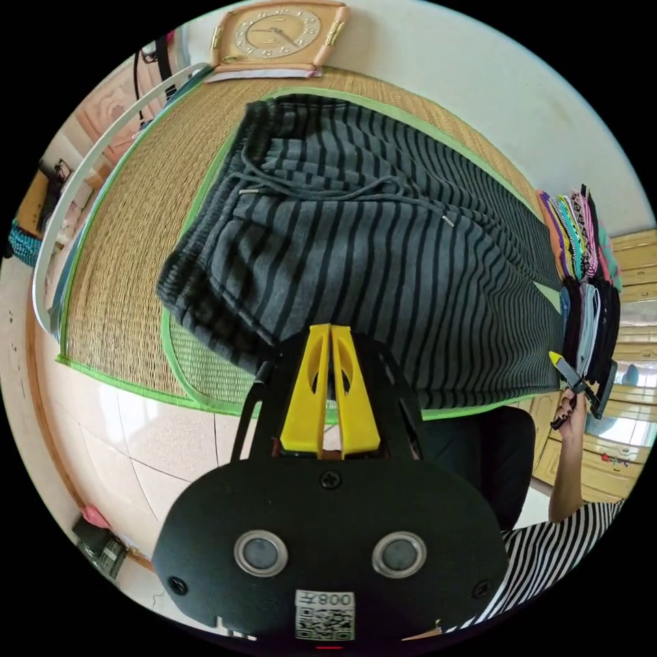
Input: Which is nearer to the camera, would you say: the surface at (297,257) or the surface at (301,444)?
Output: surface at (301,444)
Input: Which is nearer to the camera, would you say: the surface at (479,215) or the surface at (231,382)?
Output: surface at (231,382)
Input: Where along the depth axis is the surface at (341,280), counting from the camera in cm?
Output: 19.2
Input: Could you check if the surface at (372,265) is closer to the camera than 10 centimetres?
Output: no
Input: Compute the norm of the vector from the surface at (341,280) to the surface at (406,207). Report lengths in cm.
Output: 13.1
